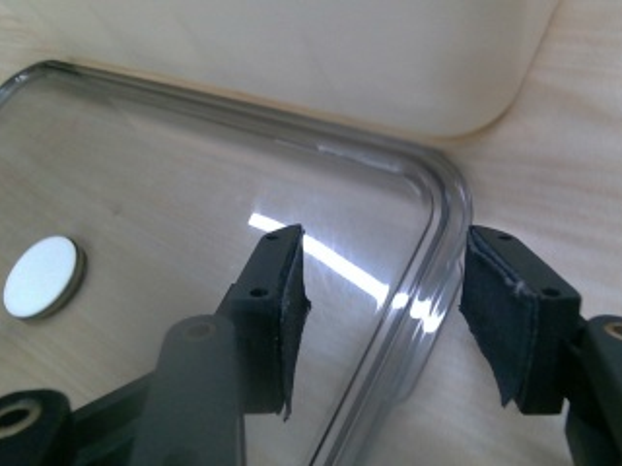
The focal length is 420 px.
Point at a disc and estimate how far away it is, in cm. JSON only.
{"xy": [39, 278], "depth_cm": 16.9}
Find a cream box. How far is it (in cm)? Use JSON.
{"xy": [325, 59], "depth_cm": 13.6}
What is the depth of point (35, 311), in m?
0.16
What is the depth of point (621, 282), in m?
0.12
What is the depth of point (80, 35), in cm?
21.3
